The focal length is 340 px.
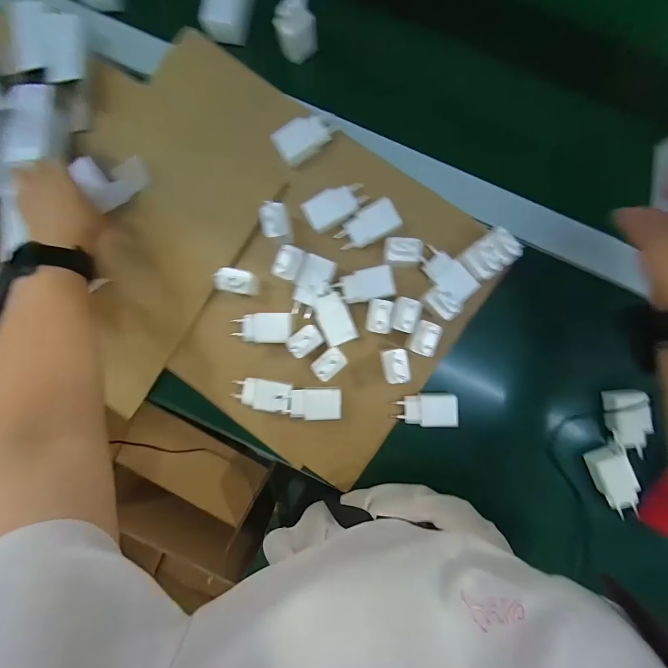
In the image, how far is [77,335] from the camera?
0.925ft

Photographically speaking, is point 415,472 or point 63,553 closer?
point 63,553

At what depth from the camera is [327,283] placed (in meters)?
0.424

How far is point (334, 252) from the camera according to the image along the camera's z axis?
0.449 meters

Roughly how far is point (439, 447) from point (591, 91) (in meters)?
0.610

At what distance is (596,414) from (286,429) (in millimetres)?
400

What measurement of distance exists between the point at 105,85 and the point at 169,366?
39.1 cm

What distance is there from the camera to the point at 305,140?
1.401 feet

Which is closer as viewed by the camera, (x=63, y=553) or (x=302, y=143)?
(x=63, y=553)

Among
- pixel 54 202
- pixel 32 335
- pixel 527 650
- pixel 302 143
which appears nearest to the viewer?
pixel 527 650

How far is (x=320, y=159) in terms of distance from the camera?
0.444 metres

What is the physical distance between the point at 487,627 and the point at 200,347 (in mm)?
404

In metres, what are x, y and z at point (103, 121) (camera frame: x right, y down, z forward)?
(-0.306, -0.283, 0.447)

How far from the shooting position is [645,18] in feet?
1.491

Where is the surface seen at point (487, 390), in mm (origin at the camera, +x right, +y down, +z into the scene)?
(237, 88, 518)

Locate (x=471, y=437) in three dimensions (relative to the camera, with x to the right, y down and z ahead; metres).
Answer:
(0.215, 0.162, 0.523)

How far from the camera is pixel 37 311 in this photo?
25.7cm

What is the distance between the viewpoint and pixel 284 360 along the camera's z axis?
44.9cm

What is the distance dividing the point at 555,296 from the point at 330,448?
359 mm

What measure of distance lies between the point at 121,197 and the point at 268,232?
19.9cm

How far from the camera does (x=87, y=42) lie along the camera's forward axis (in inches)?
17.28

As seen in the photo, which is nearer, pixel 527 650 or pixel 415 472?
pixel 527 650

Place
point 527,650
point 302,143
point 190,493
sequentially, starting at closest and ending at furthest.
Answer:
point 527,650, point 302,143, point 190,493
